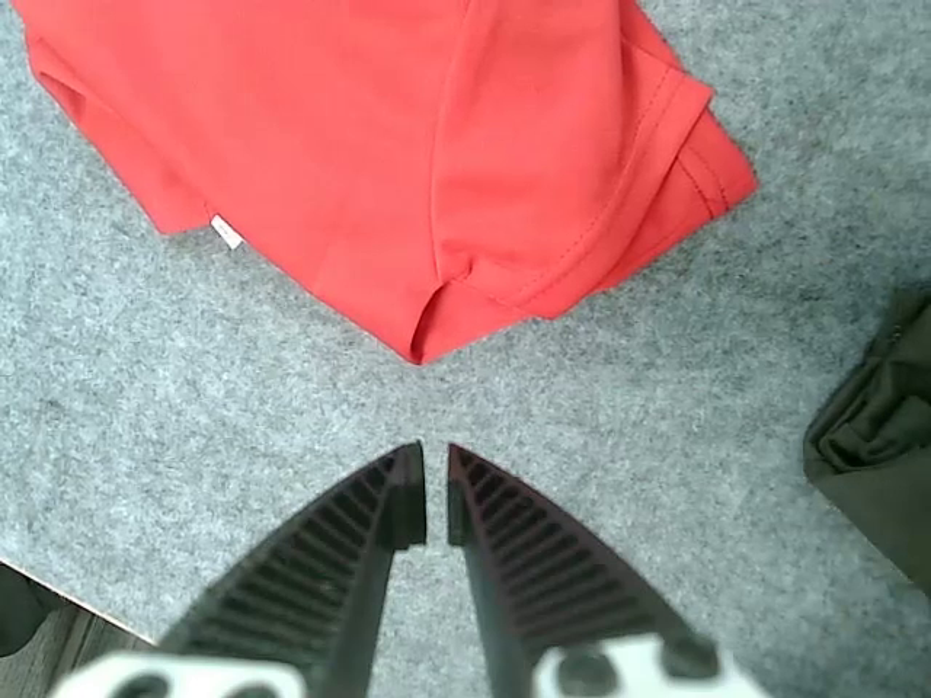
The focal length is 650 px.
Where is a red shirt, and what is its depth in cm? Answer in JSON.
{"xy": [406, 131], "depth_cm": 20.3}
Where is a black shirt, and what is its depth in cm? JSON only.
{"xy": [879, 436], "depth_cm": 23.1}
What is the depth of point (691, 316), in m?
0.238
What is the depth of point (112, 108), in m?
0.221
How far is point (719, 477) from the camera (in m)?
0.242
